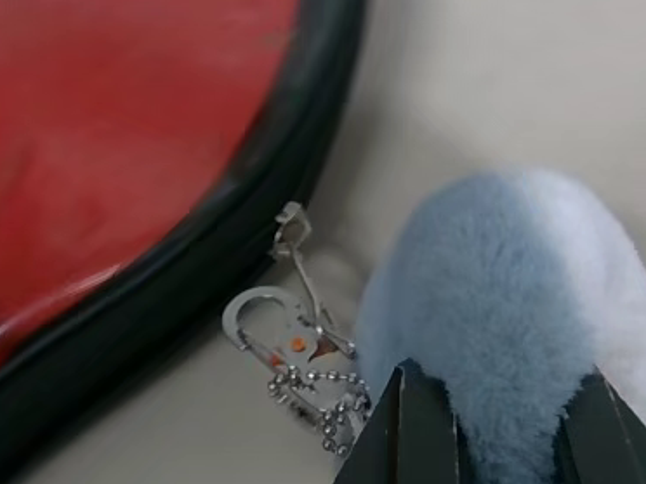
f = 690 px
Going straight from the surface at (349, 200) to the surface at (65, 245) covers 6cm.
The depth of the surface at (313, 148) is 15cm.
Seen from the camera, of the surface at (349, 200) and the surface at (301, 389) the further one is the surface at (349, 200).
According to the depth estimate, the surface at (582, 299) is 8cm from the camera.
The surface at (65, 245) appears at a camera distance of 15cm.
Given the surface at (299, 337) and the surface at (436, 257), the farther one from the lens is the surface at (299, 337).
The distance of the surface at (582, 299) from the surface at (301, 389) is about 7cm.
